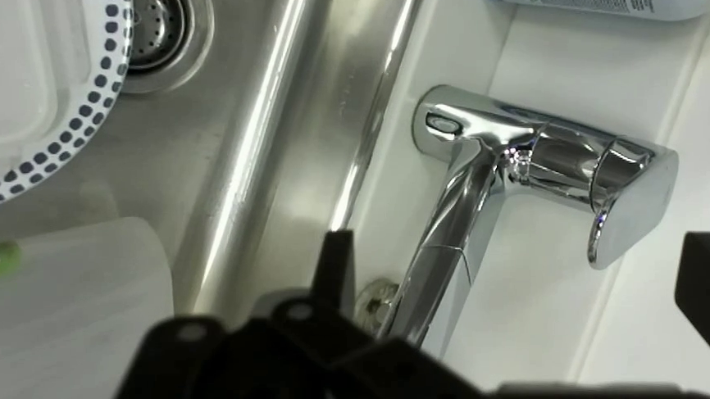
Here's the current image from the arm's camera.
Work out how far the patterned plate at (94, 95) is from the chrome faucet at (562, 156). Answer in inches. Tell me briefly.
Around 12.7 inches, point to point.
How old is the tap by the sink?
Can't tell from the photo.
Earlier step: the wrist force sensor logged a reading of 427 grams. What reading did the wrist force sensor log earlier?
It logged 427 grams.
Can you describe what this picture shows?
A stainless steel sink with a plate with a dotted rim on the left, a shiny chrome faucet on the right, and black gripper parts at the bottom edge.
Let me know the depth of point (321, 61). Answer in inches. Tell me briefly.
Around 19.4 inches.
